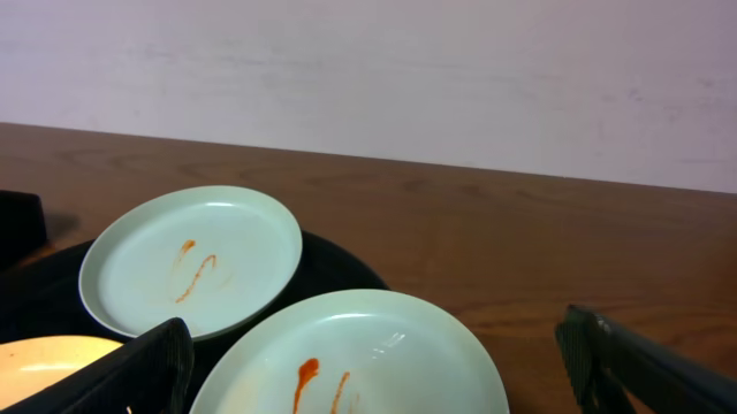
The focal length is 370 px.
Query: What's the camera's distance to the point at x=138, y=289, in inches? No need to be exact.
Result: I'd say 12 inches.
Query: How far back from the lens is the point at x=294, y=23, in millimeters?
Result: 536 millimeters or so.
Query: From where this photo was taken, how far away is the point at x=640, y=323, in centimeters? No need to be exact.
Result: I'd say 33 centimeters.
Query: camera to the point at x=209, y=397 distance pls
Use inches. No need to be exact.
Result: 9 inches or so.
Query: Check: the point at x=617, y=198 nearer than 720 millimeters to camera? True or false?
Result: True
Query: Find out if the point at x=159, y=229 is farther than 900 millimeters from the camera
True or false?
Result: False
